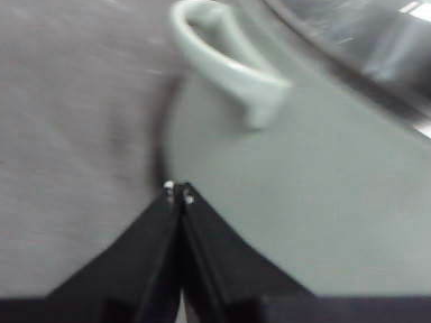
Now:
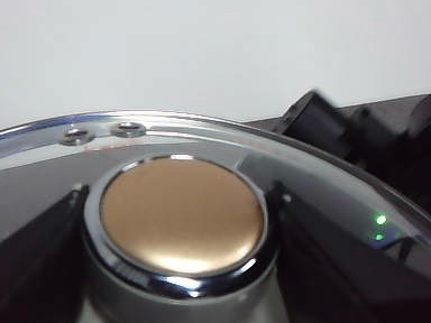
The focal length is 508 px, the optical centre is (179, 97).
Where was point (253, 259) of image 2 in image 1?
moved
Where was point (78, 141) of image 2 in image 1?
moved
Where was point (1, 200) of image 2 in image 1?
moved
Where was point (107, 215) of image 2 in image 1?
moved
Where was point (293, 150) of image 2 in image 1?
moved
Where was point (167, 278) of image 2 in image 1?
moved
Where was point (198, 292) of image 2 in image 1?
moved
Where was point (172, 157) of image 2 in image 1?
moved
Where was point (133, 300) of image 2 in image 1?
moved
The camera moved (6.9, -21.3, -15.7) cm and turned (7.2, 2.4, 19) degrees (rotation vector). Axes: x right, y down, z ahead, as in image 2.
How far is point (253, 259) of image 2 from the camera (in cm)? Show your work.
In image 1: it moved, so can't triangulate
Depth ≈ 10.0 cm
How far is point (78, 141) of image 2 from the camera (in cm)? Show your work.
In image 1: it moved, so can't triangulate
Depth ≈ 20.6 cm
